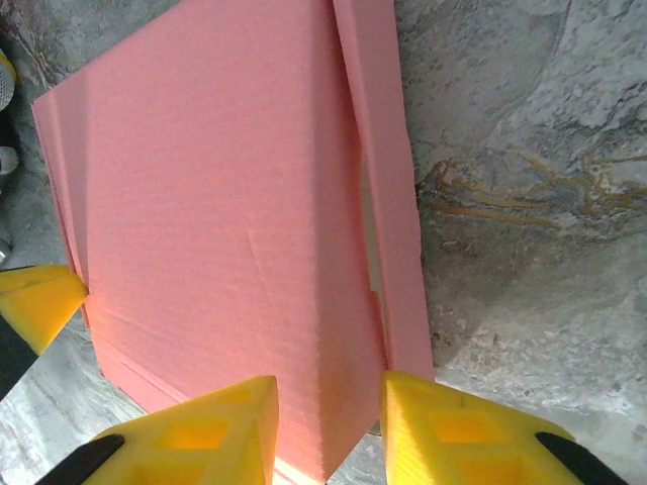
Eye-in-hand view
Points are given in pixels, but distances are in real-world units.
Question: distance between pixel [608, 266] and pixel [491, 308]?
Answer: Just about 32 millimetres.

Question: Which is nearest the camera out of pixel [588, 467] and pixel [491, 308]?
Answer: Pixel [588, 467] sits closer.

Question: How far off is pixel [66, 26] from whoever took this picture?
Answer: It's 223 millimetres away.

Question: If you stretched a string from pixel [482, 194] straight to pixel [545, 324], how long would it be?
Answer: About 41 millimetres, straight-line.

